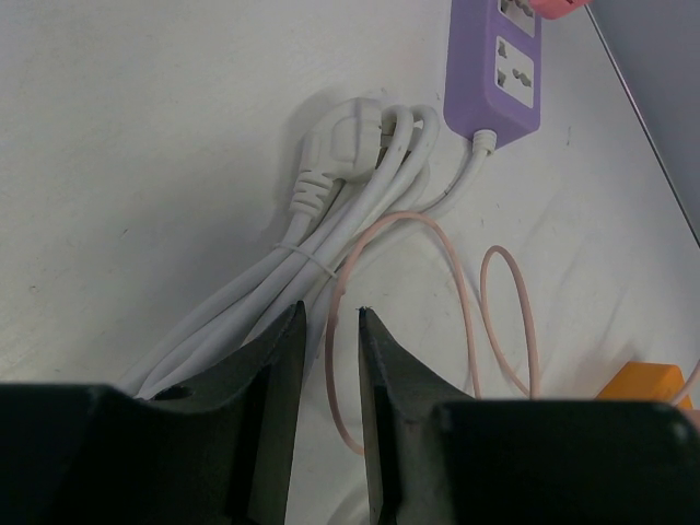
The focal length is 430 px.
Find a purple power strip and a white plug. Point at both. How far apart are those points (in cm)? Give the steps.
Purple power strip: at (479, 103), depth ≈ 23.1 cm
White plug: at (341, 147), depth ≈ 17.0 cm
Gap across the image ≈ 8.4 cm
Depth gap = 23.1 − 17.0 = 6.1 cm
Total distance = √(gap across the image² + depth gap²) = √(8.4² + 6.1²) = 10.4 cm
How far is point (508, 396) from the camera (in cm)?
24.8
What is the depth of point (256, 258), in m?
0.18
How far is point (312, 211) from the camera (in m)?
0.17
